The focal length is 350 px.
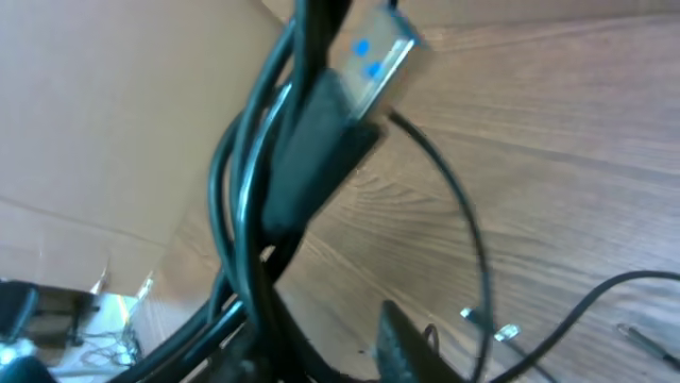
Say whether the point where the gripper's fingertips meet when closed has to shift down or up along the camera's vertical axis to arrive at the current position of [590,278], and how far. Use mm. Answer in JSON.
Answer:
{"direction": "down", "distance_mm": 43}

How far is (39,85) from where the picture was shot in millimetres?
629

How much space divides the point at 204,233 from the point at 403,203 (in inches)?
19.80

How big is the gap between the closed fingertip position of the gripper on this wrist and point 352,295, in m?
0.377

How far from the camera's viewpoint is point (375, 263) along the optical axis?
451 millimetres

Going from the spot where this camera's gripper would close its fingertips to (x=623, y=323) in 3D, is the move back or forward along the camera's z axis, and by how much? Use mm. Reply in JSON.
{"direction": "forward", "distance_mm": 182}

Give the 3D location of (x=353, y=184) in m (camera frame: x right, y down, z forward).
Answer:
(0.025, -0.008, 0.530)

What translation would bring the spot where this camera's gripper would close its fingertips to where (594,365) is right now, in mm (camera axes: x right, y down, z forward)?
(210, 108, 184)

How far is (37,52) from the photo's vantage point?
2.019 ft

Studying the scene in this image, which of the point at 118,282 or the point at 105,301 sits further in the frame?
the point at 105,301

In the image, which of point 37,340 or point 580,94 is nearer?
point 580,94

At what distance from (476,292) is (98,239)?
0.794 meters

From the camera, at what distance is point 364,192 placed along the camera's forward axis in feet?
1.672

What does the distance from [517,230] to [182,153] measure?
74.9 cm

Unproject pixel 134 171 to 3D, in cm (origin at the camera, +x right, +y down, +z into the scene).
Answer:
(-45.8, -4.1, 77.5)

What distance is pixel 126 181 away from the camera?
0.771 meters

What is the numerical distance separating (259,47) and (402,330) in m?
0.916

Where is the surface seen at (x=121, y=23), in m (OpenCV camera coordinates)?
(-0.429, -0.330, 0.681)

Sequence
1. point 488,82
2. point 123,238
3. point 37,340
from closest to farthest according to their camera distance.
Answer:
1. point 488,82
2. point 123,238
3. point 37,340

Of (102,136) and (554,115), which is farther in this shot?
(102,136)

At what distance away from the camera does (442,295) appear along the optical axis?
38.0cm

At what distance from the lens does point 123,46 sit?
0.693 m

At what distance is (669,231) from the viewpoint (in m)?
0.280

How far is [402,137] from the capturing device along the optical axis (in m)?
0.503

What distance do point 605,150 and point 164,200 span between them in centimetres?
85.2

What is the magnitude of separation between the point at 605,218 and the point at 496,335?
0.147 m

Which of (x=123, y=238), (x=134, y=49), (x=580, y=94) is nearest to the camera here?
(x=580, y=94)
